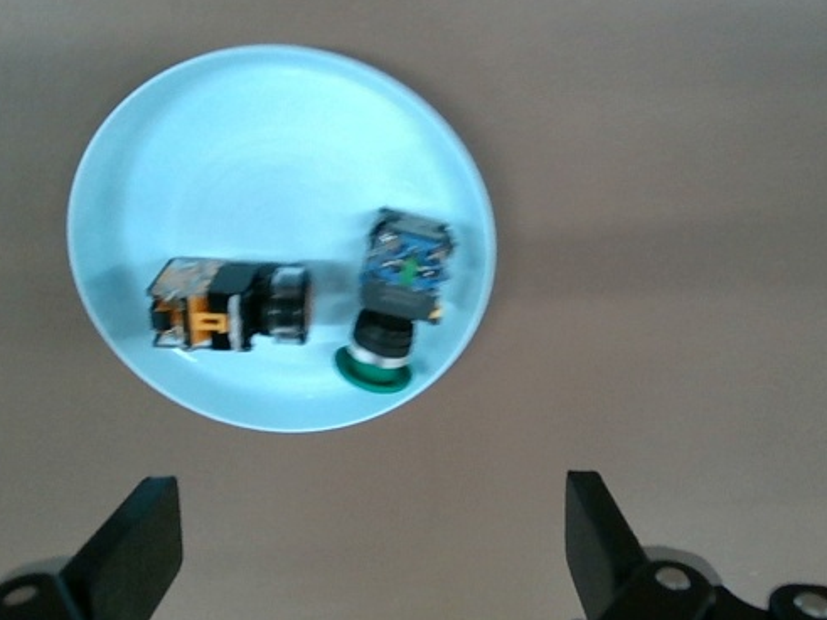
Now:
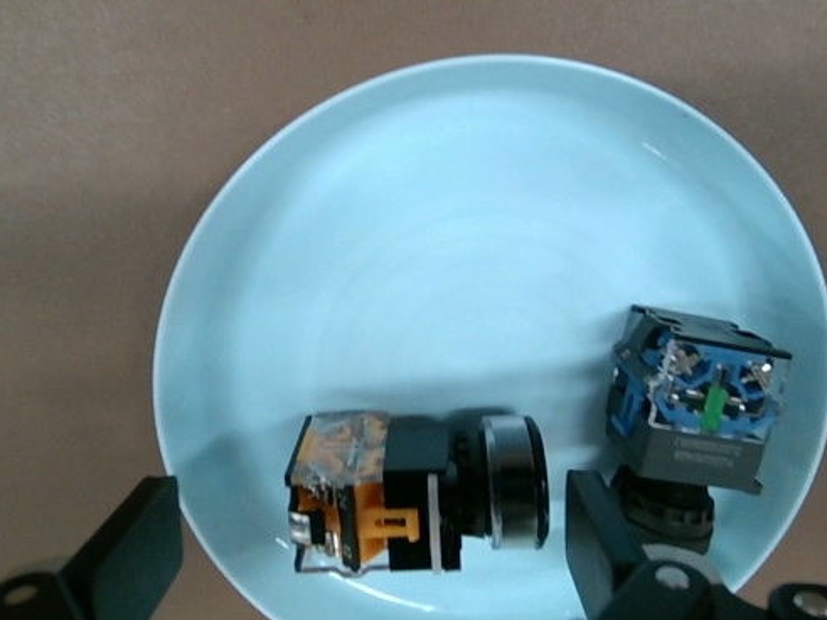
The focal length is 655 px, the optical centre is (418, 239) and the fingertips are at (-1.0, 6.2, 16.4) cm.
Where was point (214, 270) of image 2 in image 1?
[109, 160]
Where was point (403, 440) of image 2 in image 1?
[225, 275]
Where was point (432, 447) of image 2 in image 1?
[240, 280]
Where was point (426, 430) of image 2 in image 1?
[241, 271]
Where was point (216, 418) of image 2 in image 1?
[110, 255]
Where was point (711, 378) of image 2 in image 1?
[408, 254]
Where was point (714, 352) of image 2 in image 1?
[411, 239]
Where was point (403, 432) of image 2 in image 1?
[227, 271]
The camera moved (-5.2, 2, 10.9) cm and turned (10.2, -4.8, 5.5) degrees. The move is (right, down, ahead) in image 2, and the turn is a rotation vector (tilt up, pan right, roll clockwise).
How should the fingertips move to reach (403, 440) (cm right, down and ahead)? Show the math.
Match in image 1: (225, 275)
Lens distortion: small
Without the rotation = (225, 275) rotated by (-10.2, 4.8, -5.5) degrees = (289, 408)
Parallax in x = 289 - 403 = -114 px
Pixels from centre = 289 - 418 = -129 px
Depth = (focal length * move right - pixels from centre * move ahead) / parallax = (655 * (-5.2) - (-129) * 10.9) / (-114) = (-3406 - (-1406.1)) / (-114) = -1999.9 / (-114) = 17.5 cm
Right of the camera = (x - centre x) * depth / focal length = (403 - 418) * 17.5 / 655 = -0.4 cm
Down from the camera = (y - centre y) * depth / focal length = (440 - 239) * 17.5 / 655 = 5.4 cm
From the fingertips = (right, down, depth) - fingertips = (-0.4, 5.4, 17.5) - (-1.0, 6.2, 16.4) = (0.6, -0.8, 1.1) cm
Between the fingers? maybe
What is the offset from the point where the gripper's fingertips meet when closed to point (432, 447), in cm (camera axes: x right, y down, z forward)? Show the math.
Match in image 1: (240, 280)
Lens distortion: small
Without the rotation = (240, 280) rotated by (-10.2, 4.8, -5.5) degrees = (304, 412)
Parallax in x = 304 - 432 = -128 px
Pixels from centre = 304 - 418 = -114 px
Depth = (focal length * move right - pixels from centre * move ahead) / parallax = (655 * (-5.2) - (-114) * 10.9) / (-128) = (-3406 - (-1242.6)) / (-128) = -2163.4 / (-128) = 16.9 cm
Right of the camera = (x - centre x) * depth / focal length = (432 - 418) * 16.9 / 655 = 0.4 cm
Down from the camera = (y - centre y) * depth / focal length = (447 - 239) * 16.9 / 655 = 5.4 cm
From the fingertips = (right, down, depth) - fingertips = (0.4, 5.4, 16.9) - (-1.0, 6.2, 16.4) = (1.4, -0.8, 0.5) cm
Between the fingers? maybe
